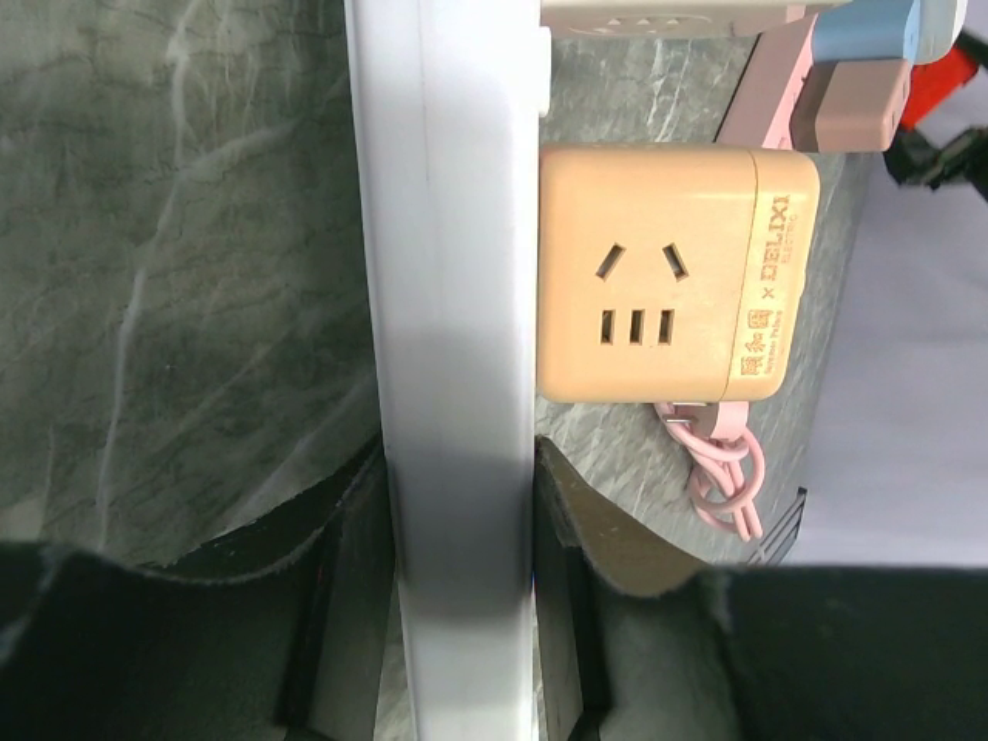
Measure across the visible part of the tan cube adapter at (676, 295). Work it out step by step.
Actual size ≈ 5.5 cm
Edges: (674, 403), (680, 145)
Apparent size = √((680 - 674)² + (403 - 145)²) = 258 px
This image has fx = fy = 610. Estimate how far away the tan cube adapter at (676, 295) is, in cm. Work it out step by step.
Depth = focal length · actual size / apparent size = 610 · 5.5 / 258 = 13.0 cm
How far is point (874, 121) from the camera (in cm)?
29.1
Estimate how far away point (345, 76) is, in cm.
14.7
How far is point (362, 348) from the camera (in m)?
0.17
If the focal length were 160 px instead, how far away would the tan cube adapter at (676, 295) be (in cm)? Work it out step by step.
Depth = focal length · actual size / apparent size = 160 · 5.5 / 258 = 3.4 cm
